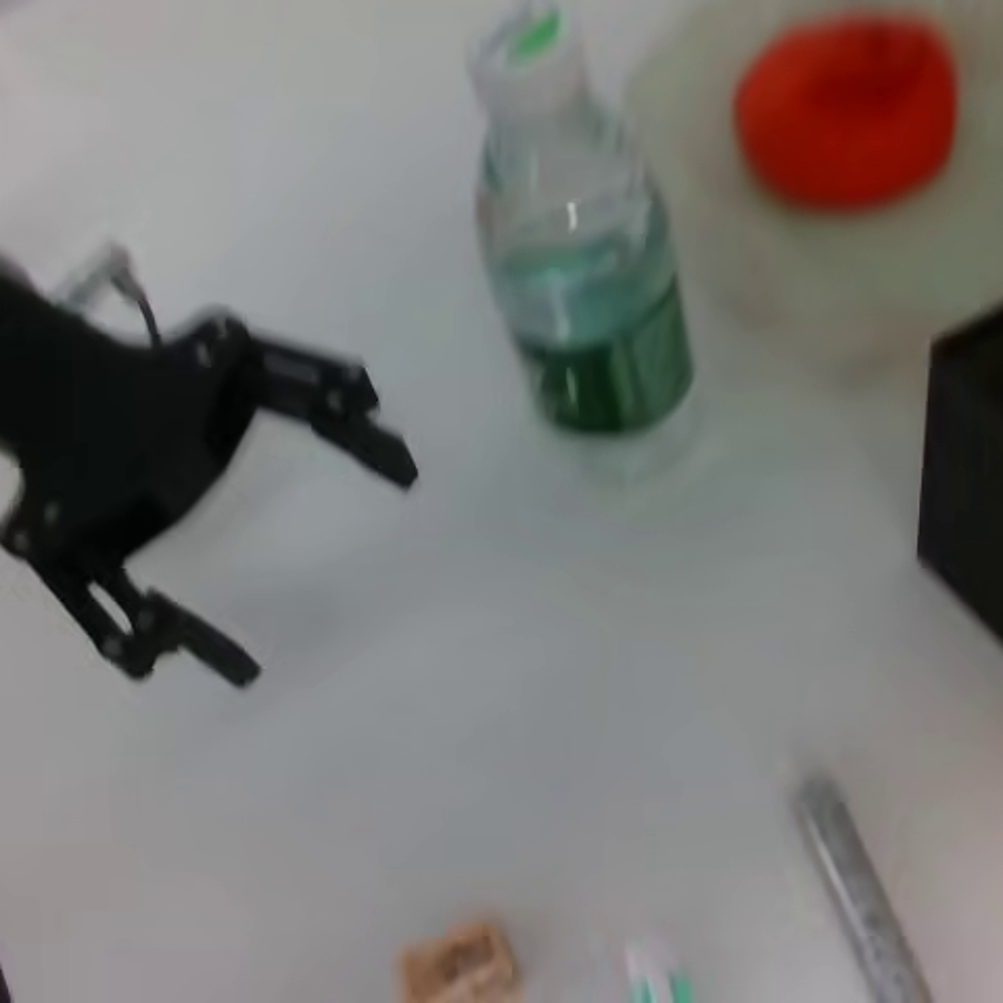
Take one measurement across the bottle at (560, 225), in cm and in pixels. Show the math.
Physical size ≈ 5.6 cm
Edges: (482, 239), (663, 207)
Apparent size = √((663 − 482)² + (239 − 207)²) = 184 px
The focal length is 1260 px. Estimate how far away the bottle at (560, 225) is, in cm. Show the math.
Distance = focal length × physical size / apparent size = 1260 × 5.6 / 184 = 38.3 cm
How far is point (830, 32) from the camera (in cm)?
47.8
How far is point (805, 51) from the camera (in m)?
0.48
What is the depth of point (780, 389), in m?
0.47
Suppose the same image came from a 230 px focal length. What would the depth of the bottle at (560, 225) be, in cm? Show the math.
Distance = focal length × physical size / apparent size = 230 × 5.6 / 184 = 7.0 cm
